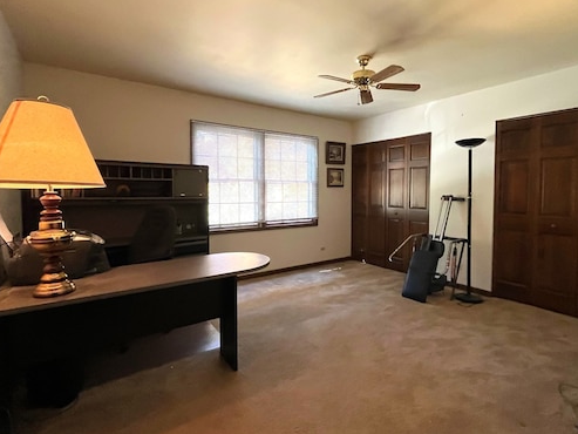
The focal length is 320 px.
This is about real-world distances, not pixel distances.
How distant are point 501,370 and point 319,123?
4.24 meters

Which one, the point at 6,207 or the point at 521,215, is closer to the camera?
the point at 6,207

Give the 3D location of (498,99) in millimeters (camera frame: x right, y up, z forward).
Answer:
(2557, 1438, 3658)

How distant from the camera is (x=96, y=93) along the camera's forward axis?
3685 millimetres

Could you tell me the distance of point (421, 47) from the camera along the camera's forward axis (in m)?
2.71

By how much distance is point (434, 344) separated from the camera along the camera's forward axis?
107 inches

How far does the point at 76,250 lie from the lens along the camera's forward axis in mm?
2088

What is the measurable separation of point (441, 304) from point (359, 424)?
7.41 feet

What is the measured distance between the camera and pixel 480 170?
3.89 m

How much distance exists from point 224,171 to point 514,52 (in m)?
3.58

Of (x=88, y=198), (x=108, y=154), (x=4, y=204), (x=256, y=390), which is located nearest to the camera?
(x=256, y=390)

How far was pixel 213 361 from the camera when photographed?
258 cm

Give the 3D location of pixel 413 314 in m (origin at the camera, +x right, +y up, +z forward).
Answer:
(1.33, -1.03, 3.36)

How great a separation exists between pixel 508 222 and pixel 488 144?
38.5 inches

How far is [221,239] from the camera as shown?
4551 mm

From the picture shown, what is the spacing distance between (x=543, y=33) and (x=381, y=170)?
9.96 ft

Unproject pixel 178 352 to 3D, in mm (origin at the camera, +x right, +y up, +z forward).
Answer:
(-895, -1106, 2767)

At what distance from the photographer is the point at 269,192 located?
4.98 metres

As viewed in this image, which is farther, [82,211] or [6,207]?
[82,211]

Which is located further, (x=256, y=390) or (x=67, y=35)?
(x=67, y=35)

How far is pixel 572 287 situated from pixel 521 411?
2.07 meters

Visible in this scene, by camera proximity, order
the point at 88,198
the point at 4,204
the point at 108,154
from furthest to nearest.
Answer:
the point at 108,154
the point at 88,198
the point at 4,204

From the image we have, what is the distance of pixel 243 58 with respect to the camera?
9.96 ft
